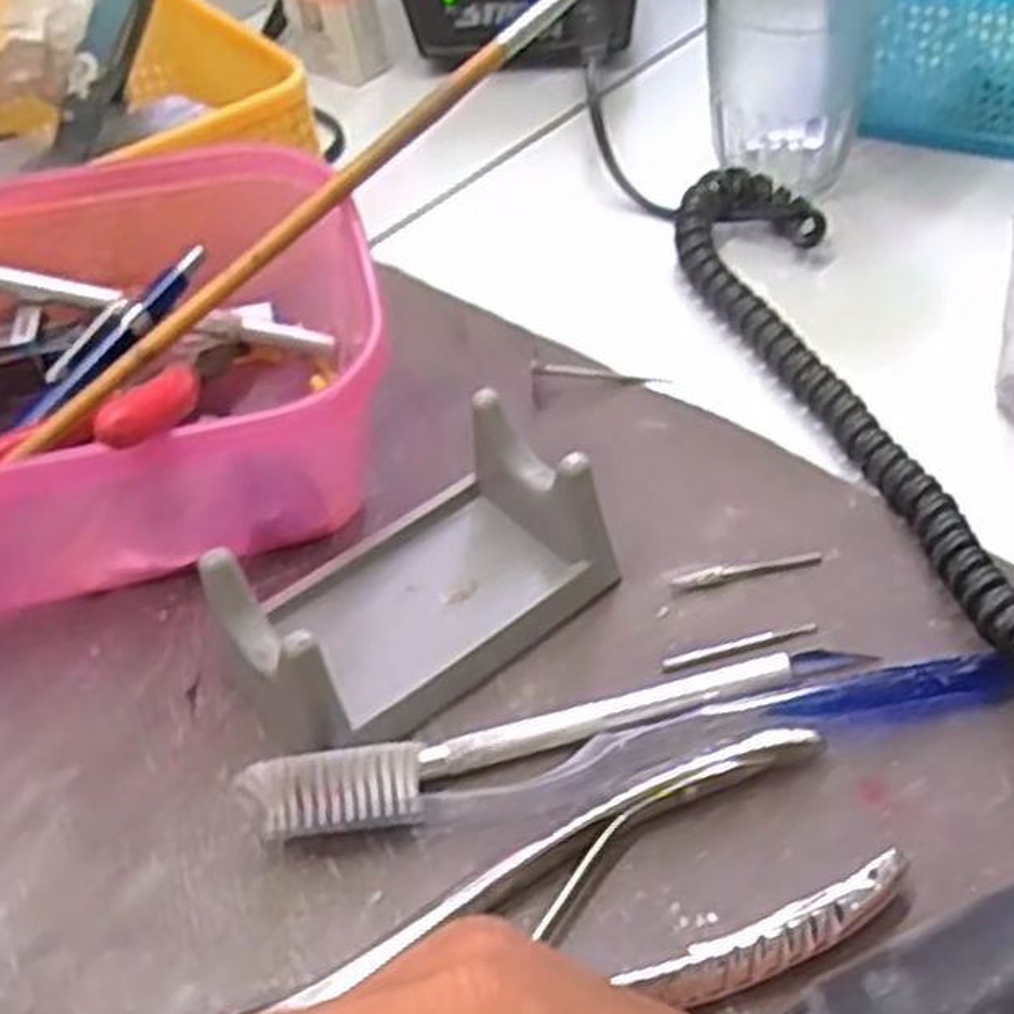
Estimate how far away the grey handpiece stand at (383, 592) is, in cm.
29.3
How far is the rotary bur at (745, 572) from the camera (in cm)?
31.8
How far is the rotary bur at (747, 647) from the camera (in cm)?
30.2
